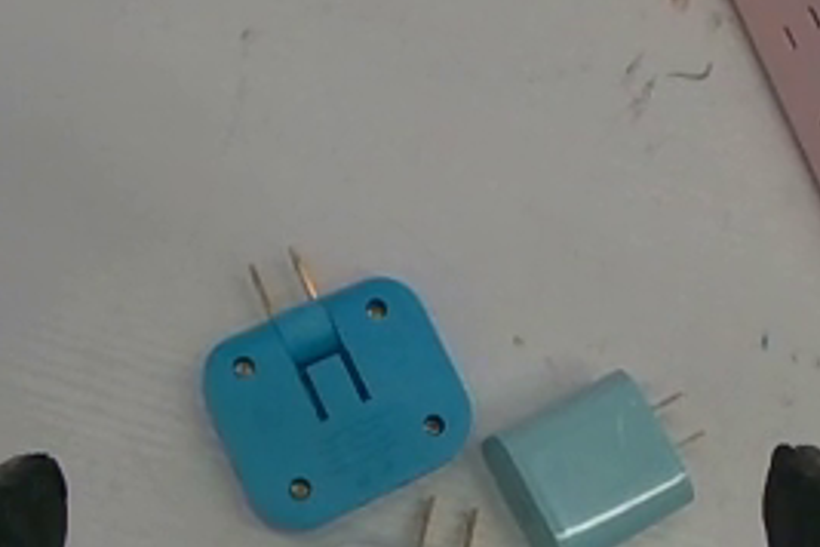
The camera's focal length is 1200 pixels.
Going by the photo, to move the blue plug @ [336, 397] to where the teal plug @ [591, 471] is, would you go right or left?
right
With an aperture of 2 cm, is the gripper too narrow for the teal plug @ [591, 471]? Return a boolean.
true
